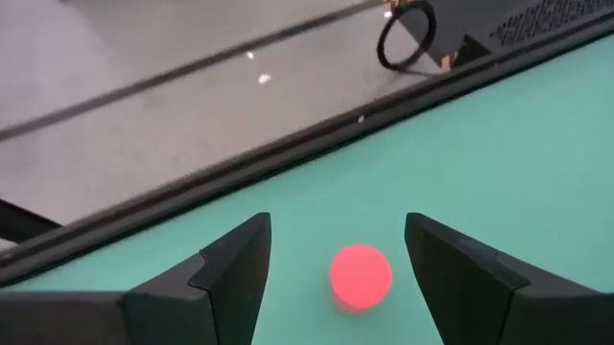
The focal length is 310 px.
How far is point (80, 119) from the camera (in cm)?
137.7
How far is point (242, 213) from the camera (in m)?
0.220
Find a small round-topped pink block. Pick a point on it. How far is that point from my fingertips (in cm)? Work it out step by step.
Where the fingertips would meet: pixel (338, 229), depth: about 11.0 cm
Small round-topped pink block: pixel (362, 274), depth: about 15.5 cm
Forward = object depth - fingertip depth = 15.5 - 11.0 = 4.5 cm
Right of the fingertips: about 1.6 cm
Down from the fingertips: about 3.0 cm
Total distance = sqrt(forward^2 + right^2 + down^2) = sqrt(4.5^2 + 1.6^2 + 3.0^2) = 5.6 cm
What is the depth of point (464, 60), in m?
0.648
